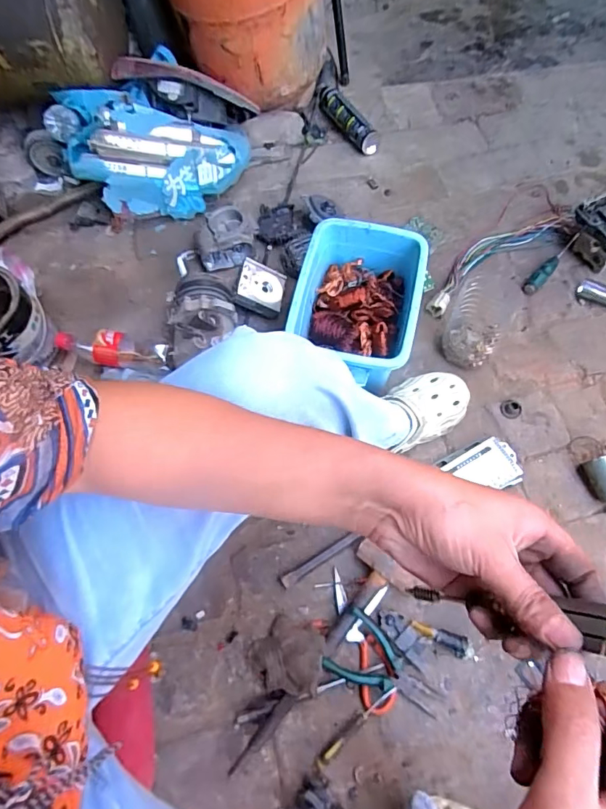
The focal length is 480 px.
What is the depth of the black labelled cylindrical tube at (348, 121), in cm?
113.0
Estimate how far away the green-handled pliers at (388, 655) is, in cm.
68.2
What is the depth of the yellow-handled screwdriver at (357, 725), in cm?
65.7
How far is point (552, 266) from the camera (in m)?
0.939
